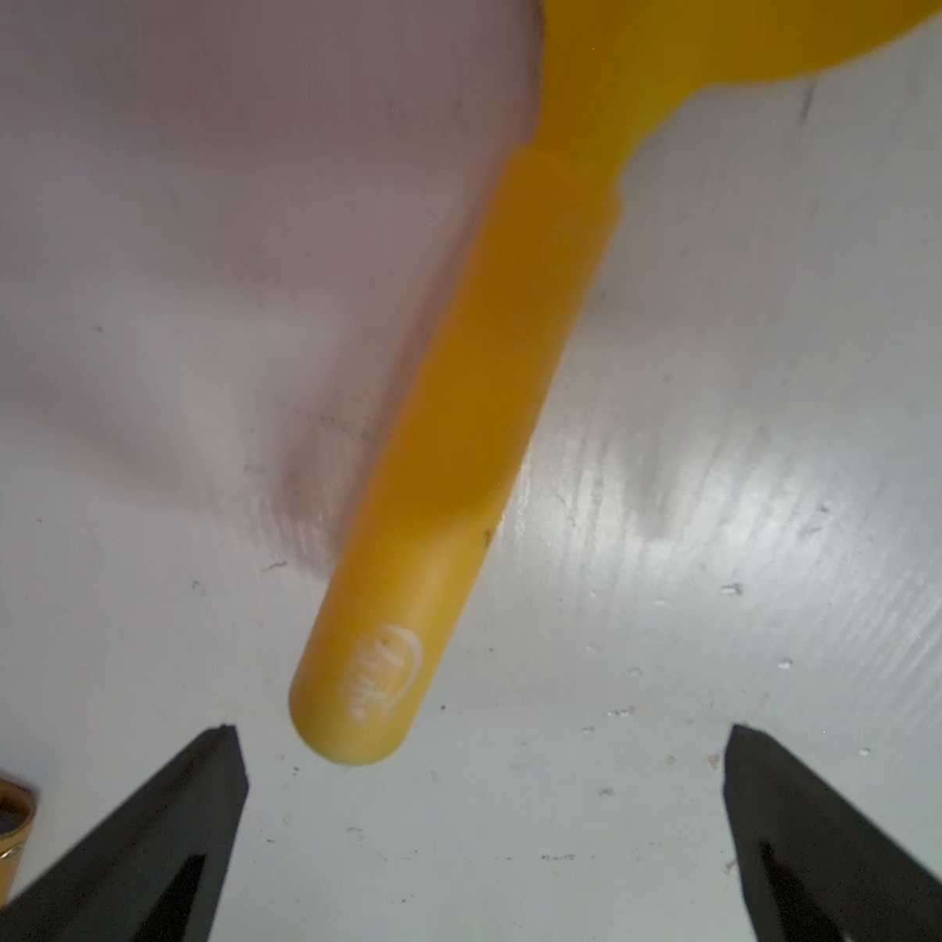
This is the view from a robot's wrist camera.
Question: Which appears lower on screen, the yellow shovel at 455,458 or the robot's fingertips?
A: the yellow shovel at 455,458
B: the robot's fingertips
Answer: B

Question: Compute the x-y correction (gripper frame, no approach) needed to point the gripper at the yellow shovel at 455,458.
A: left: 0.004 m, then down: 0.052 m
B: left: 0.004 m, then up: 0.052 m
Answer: B

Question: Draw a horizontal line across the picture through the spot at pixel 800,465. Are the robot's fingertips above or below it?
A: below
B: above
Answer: A

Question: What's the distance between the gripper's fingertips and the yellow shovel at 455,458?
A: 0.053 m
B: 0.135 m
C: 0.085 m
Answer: A

